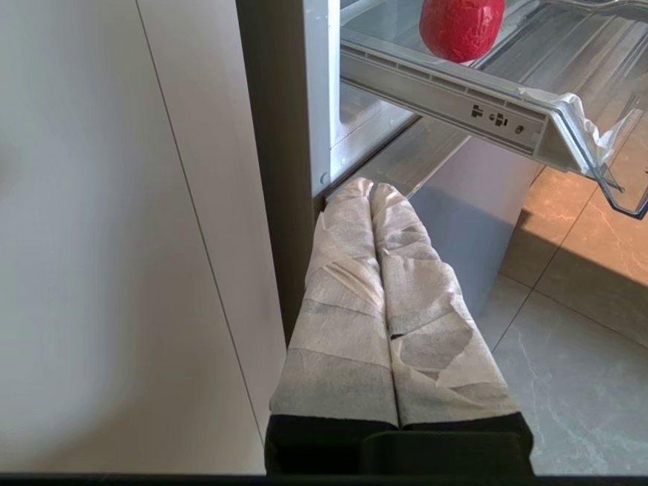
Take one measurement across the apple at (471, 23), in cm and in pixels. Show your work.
Real size ~ 7.7 cm
Opposite edges: (420, 15), (500, 29)
Size in the image = sqrt((500 - 420)**2 + (29 - 15)**2) = 81 px
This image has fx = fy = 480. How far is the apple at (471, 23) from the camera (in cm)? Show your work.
Depth = focal length * real size / size in the image = 480 * 7.7 / 81 = 45.6 cm
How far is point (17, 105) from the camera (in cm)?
20.5
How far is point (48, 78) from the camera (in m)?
0.209
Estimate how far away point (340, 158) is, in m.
0.424
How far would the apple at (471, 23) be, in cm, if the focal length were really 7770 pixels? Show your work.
Depth = focal length * real size / size in the image = 7770 * 7.7 / 81 = 738.6 cm
